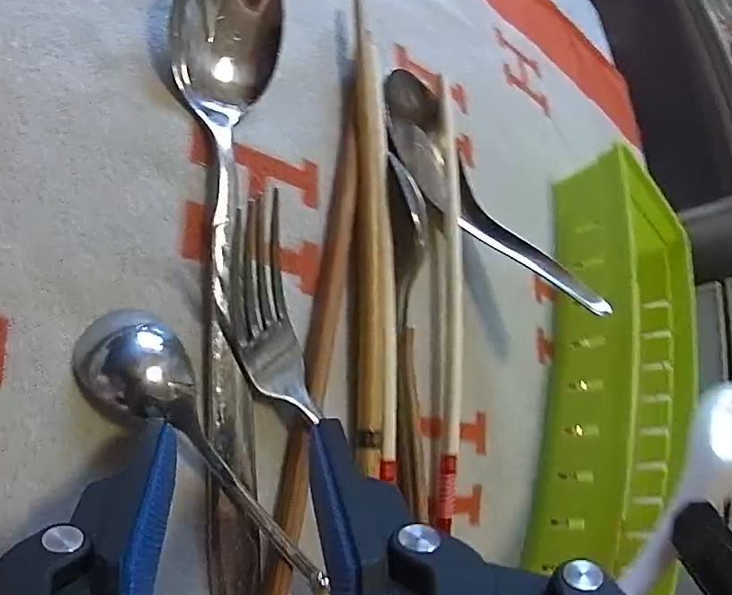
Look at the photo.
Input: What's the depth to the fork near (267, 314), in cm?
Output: 15.2
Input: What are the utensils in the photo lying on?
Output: They are lying on a pale cloth.
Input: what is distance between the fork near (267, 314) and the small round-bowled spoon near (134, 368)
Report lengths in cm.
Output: 4.2
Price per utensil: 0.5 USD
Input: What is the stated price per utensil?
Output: 0.5 USD
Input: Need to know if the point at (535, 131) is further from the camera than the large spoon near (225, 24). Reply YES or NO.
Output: YES
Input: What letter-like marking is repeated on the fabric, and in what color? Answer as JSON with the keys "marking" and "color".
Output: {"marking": "H", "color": "orange-red"}
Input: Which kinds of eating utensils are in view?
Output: Spoons, a fork and chopsticks
